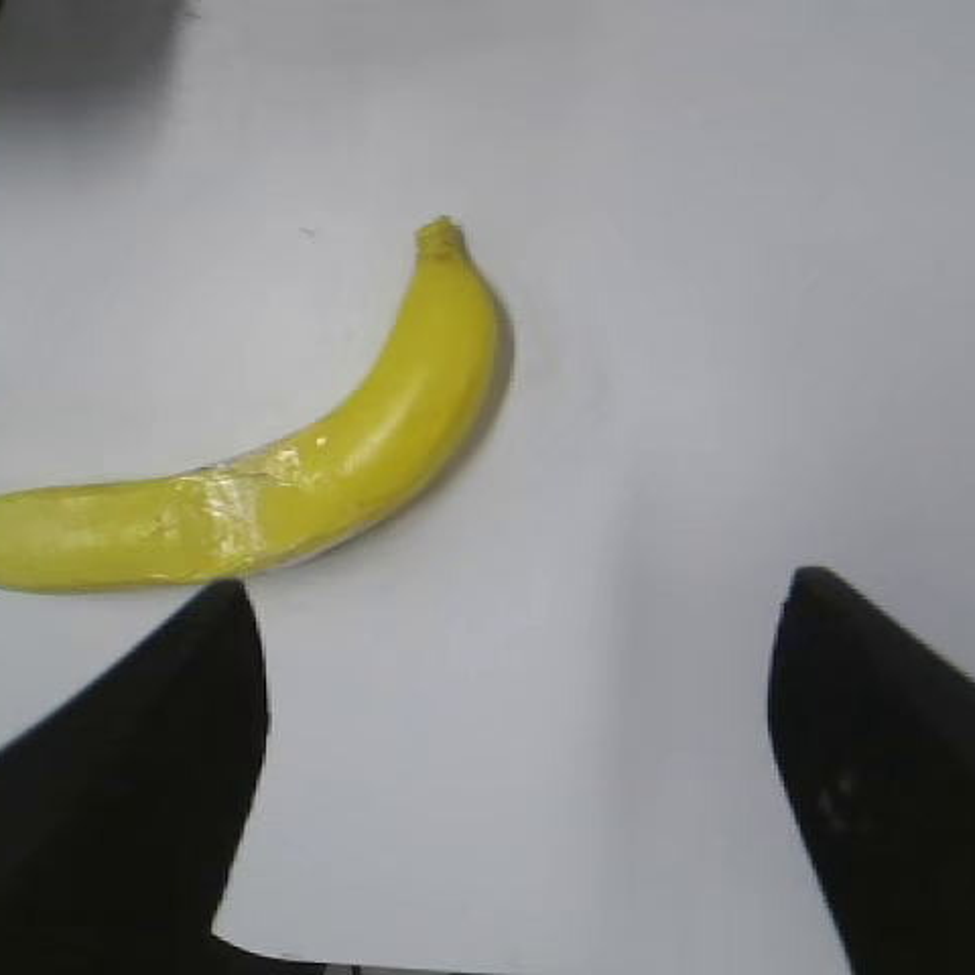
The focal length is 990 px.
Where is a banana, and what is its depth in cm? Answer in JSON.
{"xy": [261, 456], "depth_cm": 28.3}
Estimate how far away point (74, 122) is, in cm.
30.5
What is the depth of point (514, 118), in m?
0.30
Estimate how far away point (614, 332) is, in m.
0.30
